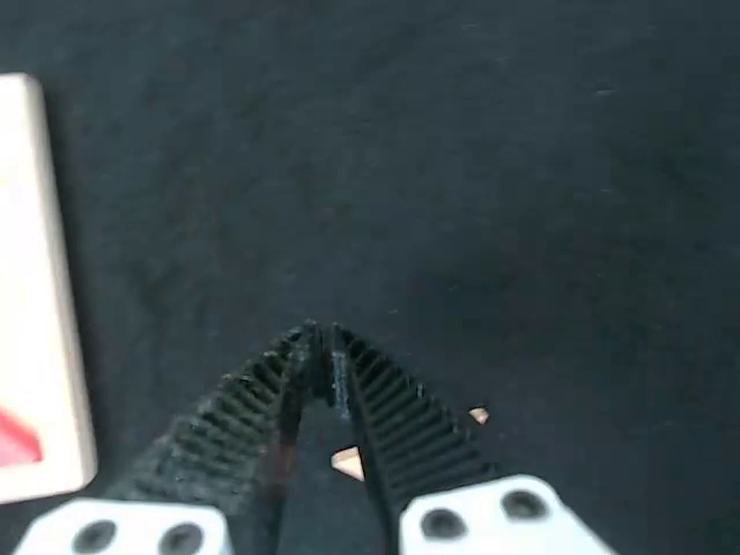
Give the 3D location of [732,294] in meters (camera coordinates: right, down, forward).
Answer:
(0.120, 0.008, 0.172)

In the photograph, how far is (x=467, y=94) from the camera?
16.7 centimetres

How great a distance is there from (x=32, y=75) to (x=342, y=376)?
0.438 ft

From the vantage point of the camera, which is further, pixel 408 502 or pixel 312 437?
pixel 312 437

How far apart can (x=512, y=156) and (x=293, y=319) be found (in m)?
0.087

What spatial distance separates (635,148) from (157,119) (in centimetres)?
15.1

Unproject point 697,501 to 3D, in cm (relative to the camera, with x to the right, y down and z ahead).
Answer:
(11.0, 7.6, 17.2)

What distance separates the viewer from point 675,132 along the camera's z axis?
170mm

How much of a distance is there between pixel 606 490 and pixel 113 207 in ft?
0.589

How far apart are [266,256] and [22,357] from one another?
8.0 cm

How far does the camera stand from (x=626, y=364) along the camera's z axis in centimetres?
17.0

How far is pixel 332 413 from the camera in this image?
0.542 feet

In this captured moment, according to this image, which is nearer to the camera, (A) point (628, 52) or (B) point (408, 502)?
(B) point (408, 502)

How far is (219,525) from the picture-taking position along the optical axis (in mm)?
73

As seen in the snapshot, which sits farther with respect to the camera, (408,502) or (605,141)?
(605,141)

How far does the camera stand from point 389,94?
0.166m

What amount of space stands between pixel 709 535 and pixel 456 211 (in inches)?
5.36

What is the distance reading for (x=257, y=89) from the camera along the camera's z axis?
0.164 m

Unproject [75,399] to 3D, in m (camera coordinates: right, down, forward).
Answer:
(-0.088, 0.040, 0.161)

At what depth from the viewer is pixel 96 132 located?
6.36 inches

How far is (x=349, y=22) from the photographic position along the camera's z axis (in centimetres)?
16.5
